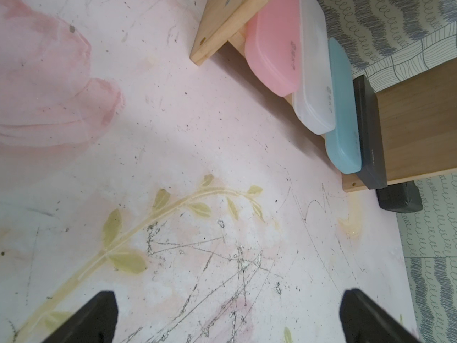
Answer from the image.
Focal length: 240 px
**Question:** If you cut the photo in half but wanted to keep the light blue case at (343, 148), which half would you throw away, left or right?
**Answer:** left

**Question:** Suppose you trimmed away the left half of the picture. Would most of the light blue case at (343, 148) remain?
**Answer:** yes

